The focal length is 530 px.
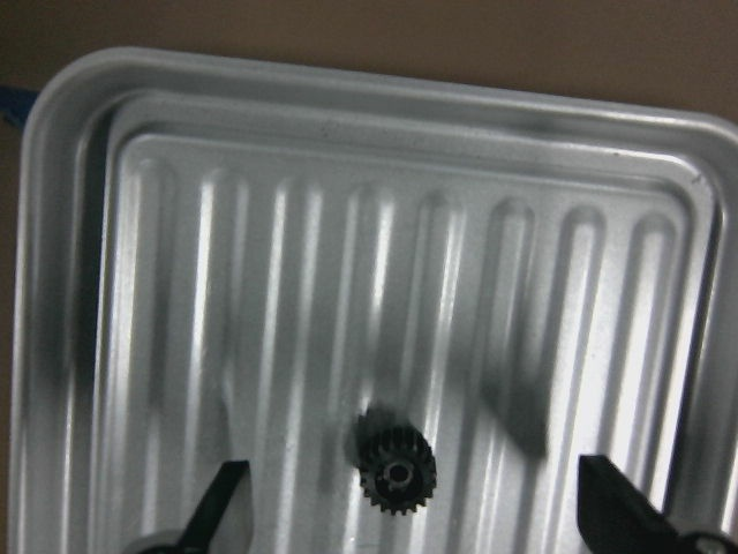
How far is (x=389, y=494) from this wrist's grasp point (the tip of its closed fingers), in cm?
1.4

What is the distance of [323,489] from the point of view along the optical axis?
15.8 centimetres

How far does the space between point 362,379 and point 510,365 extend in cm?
4.3

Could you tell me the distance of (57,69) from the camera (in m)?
0.146

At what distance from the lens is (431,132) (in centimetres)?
14.8

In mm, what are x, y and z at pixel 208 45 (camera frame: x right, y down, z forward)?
(-46, -62, 146)

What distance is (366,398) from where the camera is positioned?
0.156 metres

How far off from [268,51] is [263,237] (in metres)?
0.051

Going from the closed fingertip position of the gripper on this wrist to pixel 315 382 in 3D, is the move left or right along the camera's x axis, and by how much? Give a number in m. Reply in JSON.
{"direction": "left", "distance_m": 0.028}

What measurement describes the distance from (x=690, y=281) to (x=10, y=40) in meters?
0.202

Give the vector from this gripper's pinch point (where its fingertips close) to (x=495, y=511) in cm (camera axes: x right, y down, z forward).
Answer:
(2.5, 1.2, 0.1)

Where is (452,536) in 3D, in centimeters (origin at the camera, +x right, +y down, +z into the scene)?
(2.3, 7.9, 16.1)

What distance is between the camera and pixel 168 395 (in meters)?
0.154

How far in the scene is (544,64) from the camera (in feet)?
0.487

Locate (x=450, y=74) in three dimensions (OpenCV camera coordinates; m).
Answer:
(0.021, -0.055, 0.148)

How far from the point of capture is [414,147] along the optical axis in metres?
0.148

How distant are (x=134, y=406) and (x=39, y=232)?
0.055 metres

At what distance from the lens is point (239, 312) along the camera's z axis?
152 millimetres

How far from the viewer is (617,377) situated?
15.7cm

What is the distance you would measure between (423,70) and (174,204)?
3.09 inches

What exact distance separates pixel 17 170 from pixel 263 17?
3.17 inches
